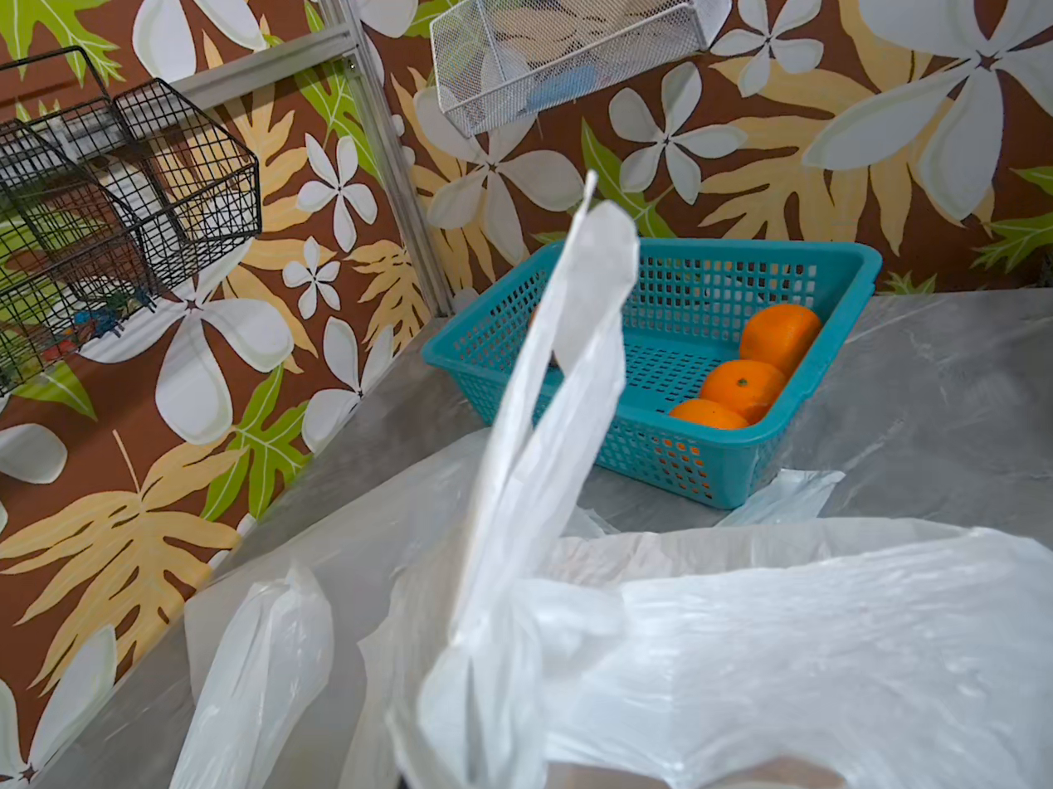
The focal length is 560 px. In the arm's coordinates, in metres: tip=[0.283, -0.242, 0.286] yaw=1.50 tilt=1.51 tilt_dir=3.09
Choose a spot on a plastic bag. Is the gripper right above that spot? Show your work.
Plastic bag: pixel (275, 649)
Spot straight below the gripper: below the image
Error right in the image ≈ -0.137 m
Error up in the image ≈ 0.126 m
Image right, in the arm's axes = (cos(yaw), sin(yaw)) = (cos(1.50), sin(1.50)) = (0.071, 0.997)
Image up, in the arm's axes = (-sin(yaw), cos(yaw)) = (-0.997, 0.071)
Move = error right × image right + error up × image up = -0.137 × (0.071, 0.997) + 0.126 × (-0.997, 0.071) = (-0.135, -0.128) m
Goal = tip + move = (0.283, -0.242) + (-0.135, -0.128) = (0.148, -0.370) m
Length of the move = √((-0.135)² + (-0.128)²) = 0.186 m
Lined up (within 0.02 m)? 0.186 ≥ 0.02, so no
